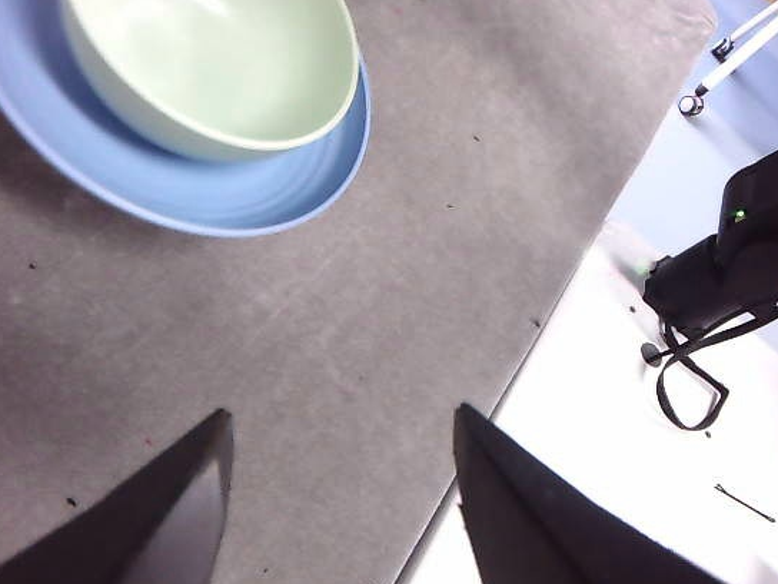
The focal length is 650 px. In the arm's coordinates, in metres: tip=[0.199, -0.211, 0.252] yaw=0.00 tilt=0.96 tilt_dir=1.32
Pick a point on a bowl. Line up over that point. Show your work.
Bowl: pixel (209, 33)
Spot straight below the gripper: (183, 578)
Offset right in the picture ≈ -0.031 m, ignoring height (the point only appears right of the landing spot because of the viewpoint)
Offset up in the picture ≈ 0.278 m
Picture right, in the arm's axes = (cos(yaw), sin(yaw)) = (cos(0.00), sin(0.00)) = (1.000, 0.000)
Picture up, in the arm's axes = (-sin(yaw), cos(yaw)) = (0.000, 1.000)
Move = offset right * picture right + offset up * picture up = -0.031 * (1.000, 0.000) + 0.278 * (0.000, 1.000) = (-0.031, 0.278) m
Target = tip + move = (0.199, -0.211) + (-0.031, 0.278) = (0.168, 0.067) m
Length of the move = sqrt((-0.031)^2 + 0.278^2) = 0.280 m
Already lined up (within 0.02 m)? 0.280 >= 0.02, so no
